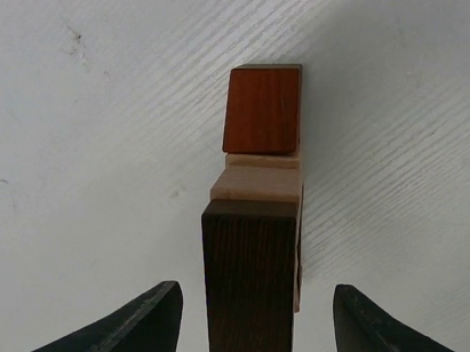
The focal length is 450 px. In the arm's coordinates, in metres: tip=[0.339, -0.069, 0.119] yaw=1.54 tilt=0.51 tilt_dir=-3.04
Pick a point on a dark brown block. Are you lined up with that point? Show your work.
Dark brown block: pixel (249, 287)
Where the gripper would land: (257, 293)
Offset right in the image ≈ -0.002 m
Offset up in the image ≈ 0.003 m
Image right, in the arm's axes = (cos(yaw), sin(yaw)) = (cos(1.54), sin(1.54)) = (0.031, 1.000)
Image up, in the arm's axes = (-sin(yaw), cos(yaw)) = (-1.000, 0.031)
Move = offset right × image right + offset up × image up = -0.002 × (0.031, 1.000) + 0.003 × (-1.000, 0.031) = (-0.003, -0.002) m
Target = tip + move = (0.339, -0.069) + (-0.003, -0.002) = (0.336, -0.071) m
Length of the move = √((-0.003)² + (-0.002)²) = 0.004 m
Lined up (within 0.02 m)? 0.004 < 0.02, so yes
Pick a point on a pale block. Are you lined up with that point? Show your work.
Pale block: pixel (255, 181)
Where the gripper would land: (257, 293)
Offset right in the image ≈ -0.003 m
Offset up in the image ≈ 0.033 m
Image right, in the arm's axes = (cos(yaw), sin(yaw)) = (cos(1.54), sin(1.54)) = (0.031, 1.000)
Image up, in the arm's axes = (-sin(yaw), cos(yaw)) = (-1.000, 0.031)
Move = offset right × image right + offset up × image up = -0.003 × (0.031, 1.000) + 0.033 × (-1.000, 0.031) = (-0.033, -0.002) m
Target = tip + move = (0.339, -0.069) + (-0.033, -0.002) = (0.306, -0.071) m
Length of the move = √((-0.033)² + (-0.002)²) = 0.033 m
Lined up (within 0.02 m)? 0.033 ≥ 0.02, so no
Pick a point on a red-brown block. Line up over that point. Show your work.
Red-brown block: pixel (262, 110)
Where the gripper would land: (257, 293)
Offset right in the image ≈ -0.004 m
Offset up in the image ≈ 0.054 m
Image right, in the arm's axes = (cos(yaw), sin(yaw)) = (cos(1.54), sin(1.54)) = (0.031, 1.000)
Image up, in the arm's axes = (-sin(yaw), cos(yaw)) = (-1.000, 0.031)
Move = offset right × image right + offset up × image up = -0.004 × (0.031, 1.000) + 0.054 × (-1.000, 0.031) = (-0.054, -0.002) m
Target = tip + move = (0.339, -0.069) + (-0.054, -0.002) = (0.285, -0.071) m
Length of the move = √((-0.054)² + (-0.002)²) = 0.054 m
Lined up before the move (within 0.02 m)? 0.054 ≥ 0.02, so no
